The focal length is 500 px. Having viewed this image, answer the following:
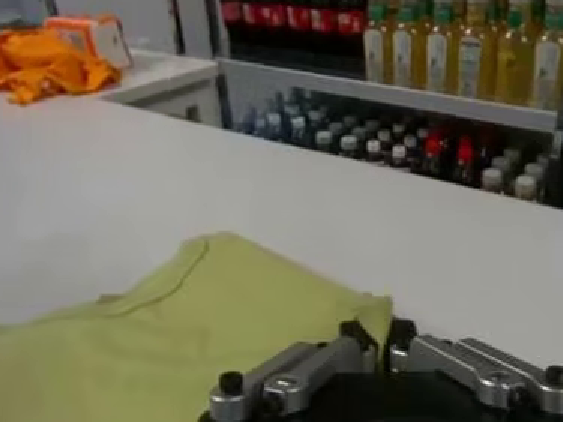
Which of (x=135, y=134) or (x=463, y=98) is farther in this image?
(x=463, y=98)

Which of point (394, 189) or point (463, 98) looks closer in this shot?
point (394, 189)

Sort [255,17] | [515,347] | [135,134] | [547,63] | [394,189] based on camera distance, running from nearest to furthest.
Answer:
[515,347]
[394,189]
[135,134]
[547,63]
[255,17]

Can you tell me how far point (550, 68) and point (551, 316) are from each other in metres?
0.669

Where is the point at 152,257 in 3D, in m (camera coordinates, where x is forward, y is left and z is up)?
(0.426, 0.102, -0.038)

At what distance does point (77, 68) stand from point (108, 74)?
0.054m

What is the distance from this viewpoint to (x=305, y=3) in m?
1.115

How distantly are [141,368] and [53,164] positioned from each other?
0.391 metres

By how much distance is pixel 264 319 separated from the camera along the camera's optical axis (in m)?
0.331

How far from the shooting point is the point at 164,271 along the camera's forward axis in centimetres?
39.1

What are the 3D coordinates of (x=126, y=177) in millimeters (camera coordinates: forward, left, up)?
(568, 162, 35)

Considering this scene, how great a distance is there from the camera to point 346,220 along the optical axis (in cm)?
44.4

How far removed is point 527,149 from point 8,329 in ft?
3.384

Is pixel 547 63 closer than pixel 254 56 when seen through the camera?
Yes

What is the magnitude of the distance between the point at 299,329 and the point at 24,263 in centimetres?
25.1

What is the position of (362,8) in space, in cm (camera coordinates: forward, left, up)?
(103.9, -17.2, 42.6)

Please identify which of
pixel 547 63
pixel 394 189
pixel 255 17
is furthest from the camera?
pixel 255 17

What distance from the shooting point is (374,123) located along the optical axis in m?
1.257

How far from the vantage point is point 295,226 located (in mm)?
443

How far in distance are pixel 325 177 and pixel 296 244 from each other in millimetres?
124

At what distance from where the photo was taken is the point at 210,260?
0.392 meters

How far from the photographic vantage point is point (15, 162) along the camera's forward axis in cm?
63.8

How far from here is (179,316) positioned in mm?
348
